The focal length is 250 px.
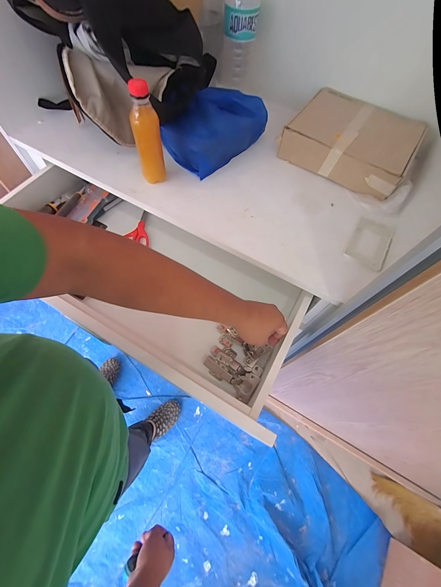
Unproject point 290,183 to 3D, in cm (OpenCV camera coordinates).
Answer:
(16.0, -25.1, 56.2)

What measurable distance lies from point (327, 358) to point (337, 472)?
3.124 ft

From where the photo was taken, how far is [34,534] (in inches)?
6.83

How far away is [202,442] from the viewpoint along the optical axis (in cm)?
115.0

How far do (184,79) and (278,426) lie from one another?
4.349ft

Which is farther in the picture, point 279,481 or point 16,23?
point 279,481

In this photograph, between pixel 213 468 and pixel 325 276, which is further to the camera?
pixel 213 468

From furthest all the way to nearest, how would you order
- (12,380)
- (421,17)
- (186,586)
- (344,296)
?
(186,586) > (421,17) > (344,296) > (12,380)

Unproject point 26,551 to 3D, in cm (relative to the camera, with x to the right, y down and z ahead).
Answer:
(-12.9, 17.2, 16.4)

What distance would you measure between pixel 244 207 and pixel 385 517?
1419mm

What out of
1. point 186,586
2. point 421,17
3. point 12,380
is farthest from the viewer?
point 186,586

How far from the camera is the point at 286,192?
1.806ft

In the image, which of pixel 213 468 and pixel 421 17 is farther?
pixel 213 468

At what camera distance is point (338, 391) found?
0.63 metres

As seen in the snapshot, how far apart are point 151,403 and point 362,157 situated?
4.057ft

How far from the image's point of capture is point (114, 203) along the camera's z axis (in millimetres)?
670

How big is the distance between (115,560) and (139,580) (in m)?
0.81

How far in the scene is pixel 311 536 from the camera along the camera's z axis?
3.255ft

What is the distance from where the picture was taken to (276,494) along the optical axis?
1053mm

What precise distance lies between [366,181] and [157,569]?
841 millimetres

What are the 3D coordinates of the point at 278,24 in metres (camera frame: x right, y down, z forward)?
(0.128, -0.593, 0.546)

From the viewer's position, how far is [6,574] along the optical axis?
0.15 m

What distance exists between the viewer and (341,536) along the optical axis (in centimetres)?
100.9
